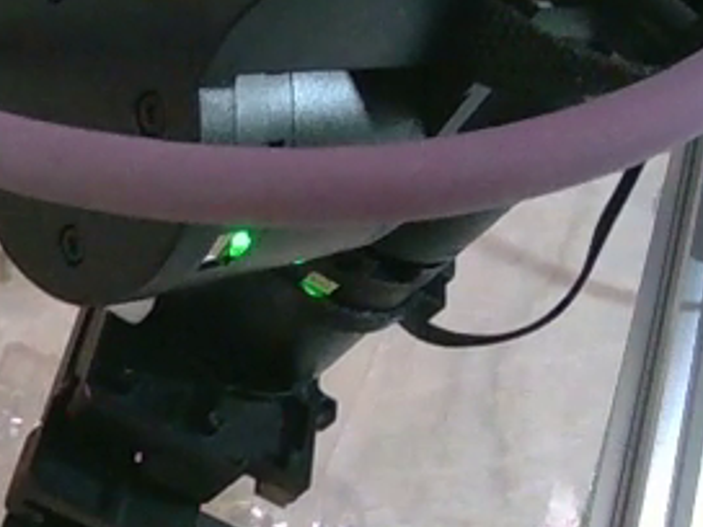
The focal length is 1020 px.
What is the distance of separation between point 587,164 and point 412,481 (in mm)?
297

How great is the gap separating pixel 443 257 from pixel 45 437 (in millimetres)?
96

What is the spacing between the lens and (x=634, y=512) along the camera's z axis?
399 mm

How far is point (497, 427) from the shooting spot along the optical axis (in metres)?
0.405

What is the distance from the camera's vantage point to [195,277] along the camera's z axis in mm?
142

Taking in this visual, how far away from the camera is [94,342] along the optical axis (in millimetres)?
227

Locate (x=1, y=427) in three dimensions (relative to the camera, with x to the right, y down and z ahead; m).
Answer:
(-0.126, 0.060, 0.356)

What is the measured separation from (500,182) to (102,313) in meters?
0.156

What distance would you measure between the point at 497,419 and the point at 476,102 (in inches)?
10.33

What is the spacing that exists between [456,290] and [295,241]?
0.284 m

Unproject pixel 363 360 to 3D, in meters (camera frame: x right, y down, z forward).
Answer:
(0.003, 0.037, 0.405)

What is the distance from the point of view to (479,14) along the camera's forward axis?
0.492 feet

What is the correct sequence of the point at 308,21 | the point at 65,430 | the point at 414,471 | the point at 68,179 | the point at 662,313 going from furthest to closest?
1. the point at 662,313
2. the point at 414,471
3. the point at 65,430
4. the point at 308,21
5. the point at 68,179

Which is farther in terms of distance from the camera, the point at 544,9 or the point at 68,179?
the point at 544,9

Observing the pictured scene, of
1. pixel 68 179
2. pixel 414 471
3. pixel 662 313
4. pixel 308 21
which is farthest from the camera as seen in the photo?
pixel 662 313

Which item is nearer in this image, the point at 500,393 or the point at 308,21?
the point at 308,21

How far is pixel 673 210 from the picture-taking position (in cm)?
48.1

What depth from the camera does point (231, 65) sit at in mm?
123

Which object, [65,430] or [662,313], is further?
[662,313]

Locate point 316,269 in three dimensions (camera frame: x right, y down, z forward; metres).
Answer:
(-0.008, 0.001, 0.217)

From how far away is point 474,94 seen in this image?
0.523 feet

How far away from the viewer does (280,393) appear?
0.249m

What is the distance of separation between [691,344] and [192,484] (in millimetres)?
273
